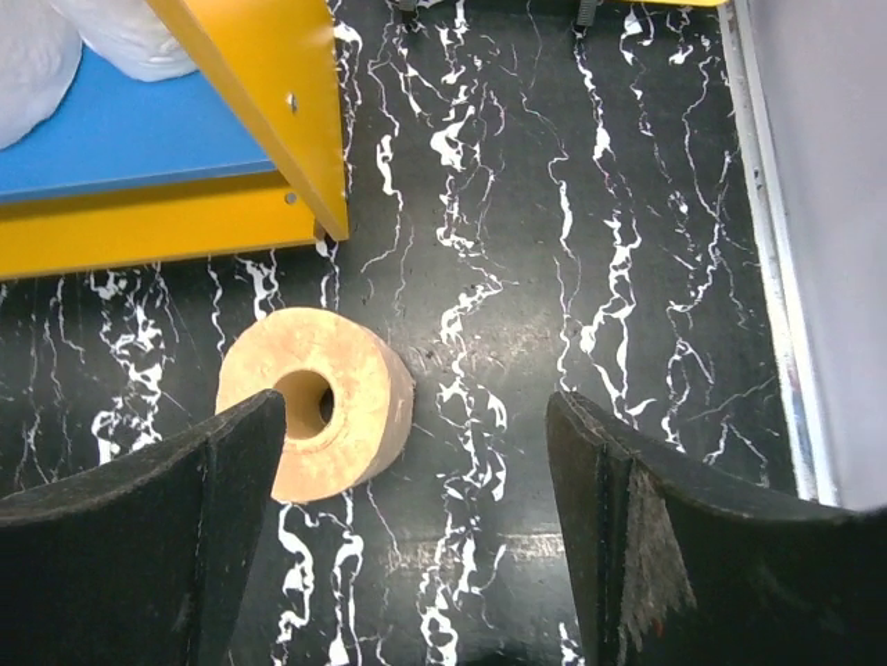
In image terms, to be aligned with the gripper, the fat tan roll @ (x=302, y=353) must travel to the right.
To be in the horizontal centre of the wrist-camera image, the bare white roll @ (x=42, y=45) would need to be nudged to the right.
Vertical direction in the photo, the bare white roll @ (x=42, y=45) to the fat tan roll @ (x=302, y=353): down.
